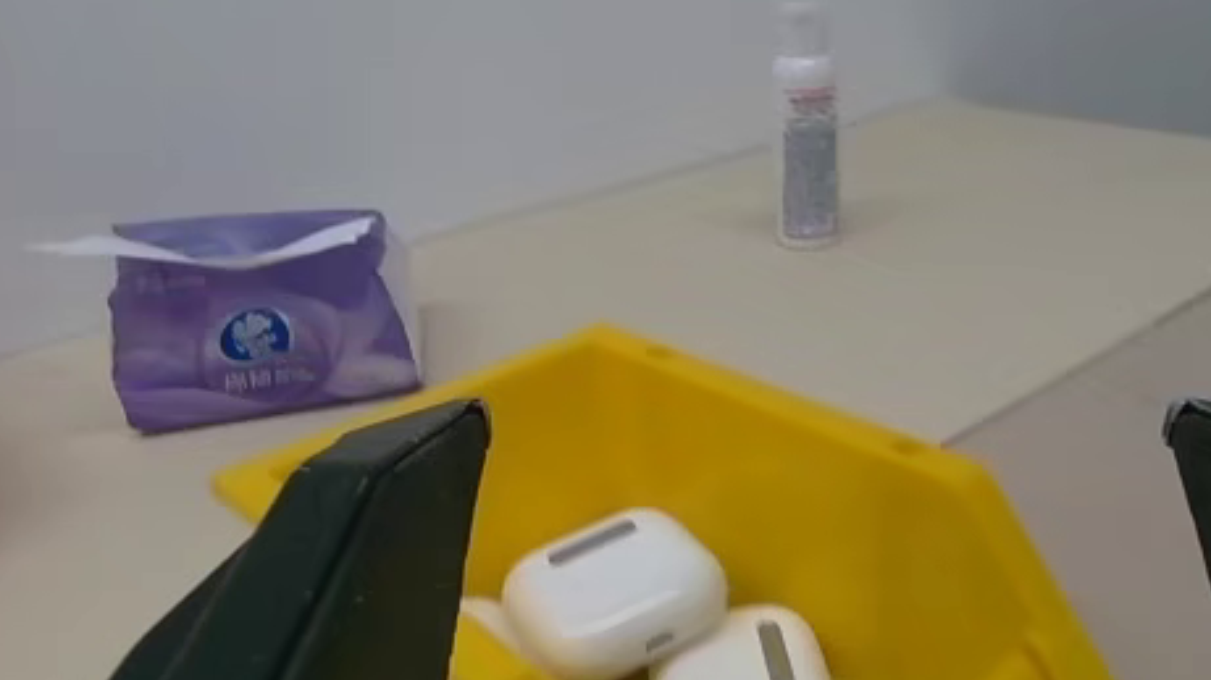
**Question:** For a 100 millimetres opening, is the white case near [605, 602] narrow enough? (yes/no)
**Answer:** yes

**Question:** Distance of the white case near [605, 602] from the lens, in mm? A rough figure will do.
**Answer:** The estimated depth of the white case near [605, 602] from the camera is 245 millimetres.

